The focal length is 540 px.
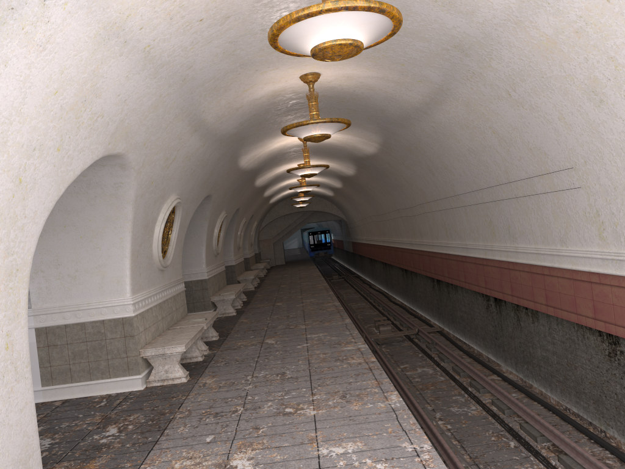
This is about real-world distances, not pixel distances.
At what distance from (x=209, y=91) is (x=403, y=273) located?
12.6 meters

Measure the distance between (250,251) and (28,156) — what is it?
22.2m

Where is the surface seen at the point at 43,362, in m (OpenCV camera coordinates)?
(-3.52, 1.68, 7.09)

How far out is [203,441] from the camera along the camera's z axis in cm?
499

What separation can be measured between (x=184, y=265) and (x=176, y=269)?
10.9 feet

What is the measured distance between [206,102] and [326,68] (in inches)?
68.3

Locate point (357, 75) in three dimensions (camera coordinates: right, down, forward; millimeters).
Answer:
(650, -2272, 7733)

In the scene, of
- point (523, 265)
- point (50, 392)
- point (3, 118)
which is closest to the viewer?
point (3, 118)

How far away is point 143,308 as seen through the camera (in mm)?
7601

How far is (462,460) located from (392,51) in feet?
16.1

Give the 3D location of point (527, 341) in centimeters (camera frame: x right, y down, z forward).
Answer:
(339, 168, 856)

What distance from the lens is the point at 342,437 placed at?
469 cm

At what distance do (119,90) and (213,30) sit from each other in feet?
3.48

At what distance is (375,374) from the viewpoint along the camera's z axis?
21.5ft

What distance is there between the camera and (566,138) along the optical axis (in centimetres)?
585

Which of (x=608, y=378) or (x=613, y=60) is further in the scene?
(x=608, y=378)

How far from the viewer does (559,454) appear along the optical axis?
20.1 feet

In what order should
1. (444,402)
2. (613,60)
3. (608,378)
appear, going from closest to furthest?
(613,60)
(608,378)
(444,402)

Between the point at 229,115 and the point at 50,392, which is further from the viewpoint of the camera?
the point at 229,115

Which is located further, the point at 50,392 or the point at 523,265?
the point at 523,265

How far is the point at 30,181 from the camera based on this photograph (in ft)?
13.6

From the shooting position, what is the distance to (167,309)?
352 inches

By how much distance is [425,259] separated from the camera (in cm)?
1435
